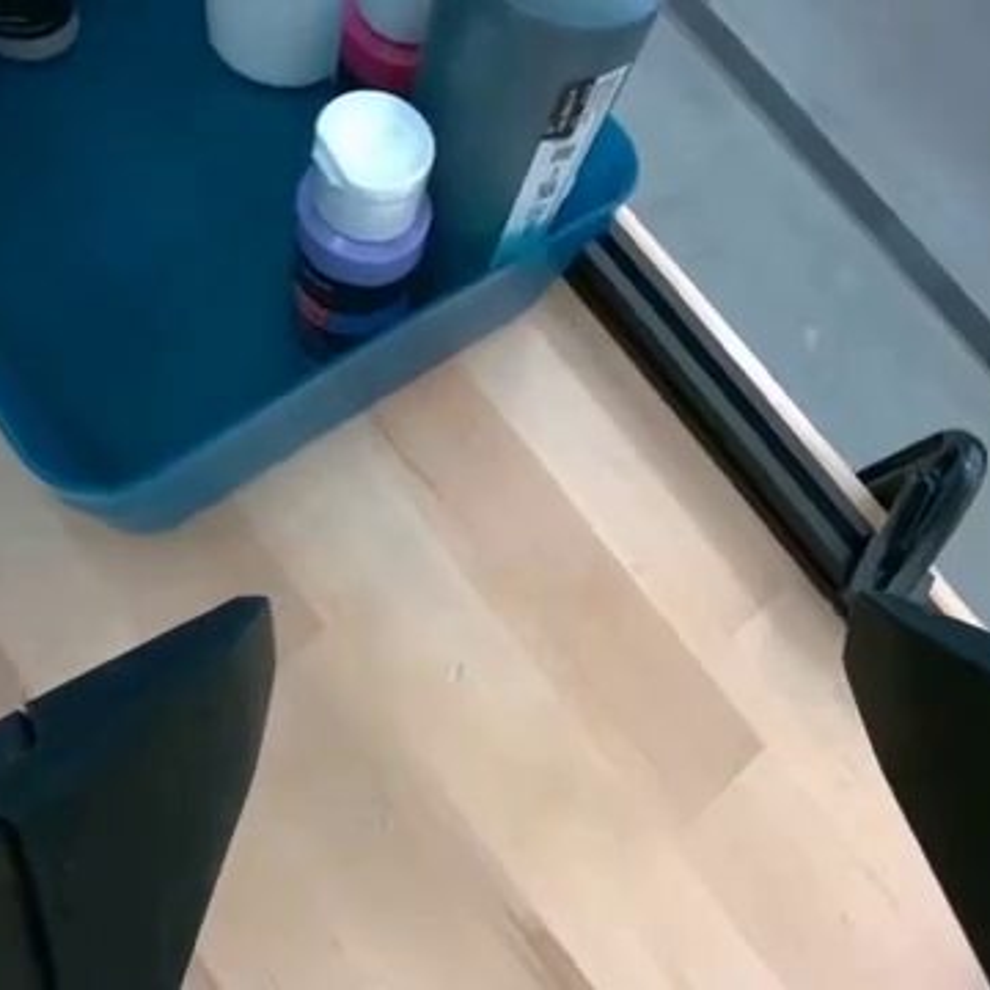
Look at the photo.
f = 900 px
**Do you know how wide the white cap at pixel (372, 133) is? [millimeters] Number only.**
26

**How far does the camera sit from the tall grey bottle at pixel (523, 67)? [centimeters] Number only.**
18.9

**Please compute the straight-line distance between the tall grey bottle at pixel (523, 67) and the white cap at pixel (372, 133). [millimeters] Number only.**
37

